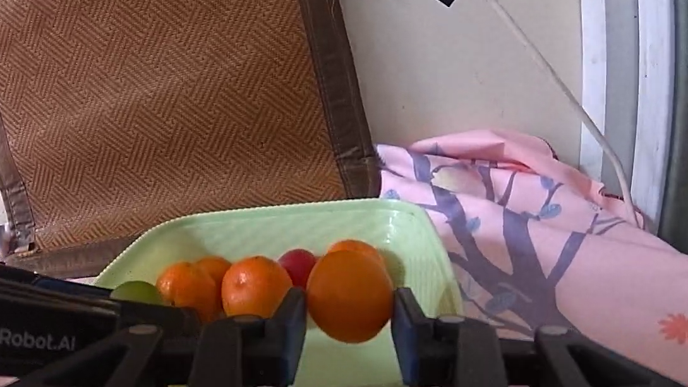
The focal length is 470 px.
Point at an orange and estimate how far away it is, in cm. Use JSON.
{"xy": [348, 282], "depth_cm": 12.8}
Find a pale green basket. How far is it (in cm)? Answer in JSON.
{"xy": [411, 248], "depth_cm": 25.0}
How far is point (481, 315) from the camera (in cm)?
24.0
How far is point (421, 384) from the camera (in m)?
0.093
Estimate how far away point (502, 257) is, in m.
0.293
